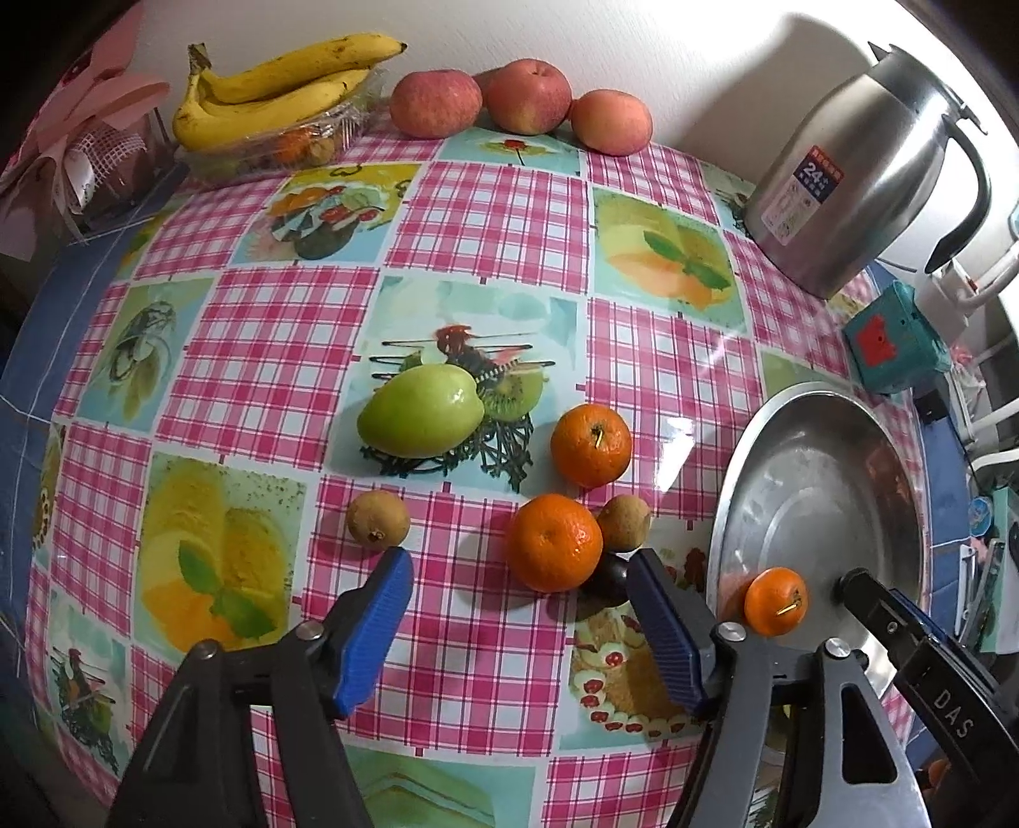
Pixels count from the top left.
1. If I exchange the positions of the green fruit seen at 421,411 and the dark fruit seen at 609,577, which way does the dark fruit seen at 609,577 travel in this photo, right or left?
left
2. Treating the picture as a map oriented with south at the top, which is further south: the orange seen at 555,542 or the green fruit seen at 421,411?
the green fruit
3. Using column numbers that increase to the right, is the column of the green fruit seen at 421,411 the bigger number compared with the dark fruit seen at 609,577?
no
